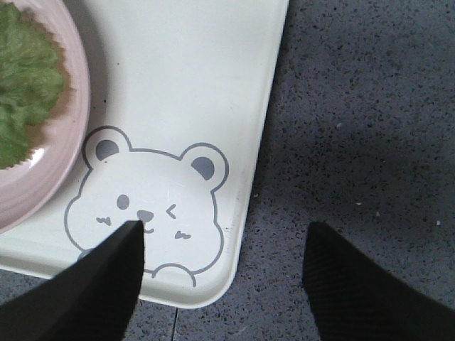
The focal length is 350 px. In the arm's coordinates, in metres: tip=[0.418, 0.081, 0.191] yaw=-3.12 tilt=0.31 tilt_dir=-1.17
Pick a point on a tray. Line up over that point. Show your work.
Tray: pixel (166, 160)
Going straight down, the gripper lands at: (243, 192)
Gap right in the picture ≈ -0.055 m
Gap up in the picture ≈ 0.019 m
Picture right, in the arm's axes = (cos(yaw), sin(yaw)) = (cos(-3.12), sin(-3.12)) = (-1.000, -0.022)
Picture up, in the arm's axes = (-sin(yaw), cos(yaw)) = (0.022, -1.000)
Move = gap right × picture right + gap up × picture up = -0.055 × (-1.000, -0.022) + 0.019 × (0.022, -1.000) = (0.055, -0.018) m
Goal = tip + move = (0.418, 0.081) + (0.055, -0.018) = (0.473, 0.063) m
Distance to move = √(0.055² + (-0.018)²) = 0.058 m
Already lined up (within 0.02 m)? 0.058 ≥ 0.02, so no
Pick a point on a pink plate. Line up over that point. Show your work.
Pink plate: pixel (29, 184)
Going straight down, the gripper lands at: (243, 192)
Gap right in the picture ≈ -0.152 m
Gap up in the picture ≈ -0.001 m
Picture right, in the arm's axes = (cos(yaw), sin(yaw)) = (cos(-3.12), sin(-3.12)) = (-1.000, -0.022)
Picture up, in the arm's axes = (-sin(yaw), cos(yaw)) = (0.022, -1.000)
Move = gap right × picture right + gap up × picture up = -0.152 × (-1.000, -0.022) + (-0.001) × (0.022, -1.000) = (0.152, 0.004) m
Goal = tip + move = (0.418, 0.081) + (0.152, 0.004) = (0.570, 0.085) m
Distance to move = √(0.152² + 0.004²) = 0.152 m
Already lined up (within 0.02 m)? 0.152 ≥ 0.02, so no
